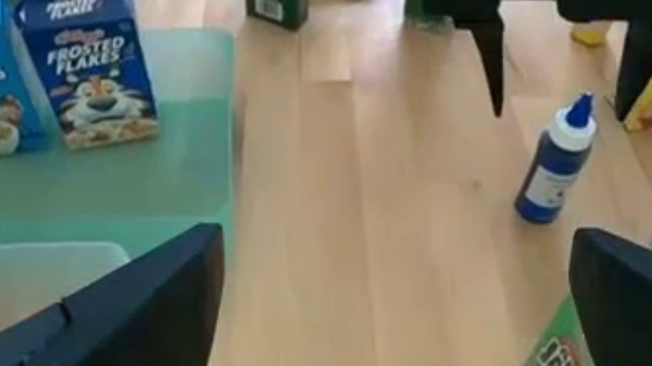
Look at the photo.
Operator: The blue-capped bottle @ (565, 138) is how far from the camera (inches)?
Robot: I'd estimate 16.7 inches.
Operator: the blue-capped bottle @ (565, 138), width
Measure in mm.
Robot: Something like 32 millimetres.
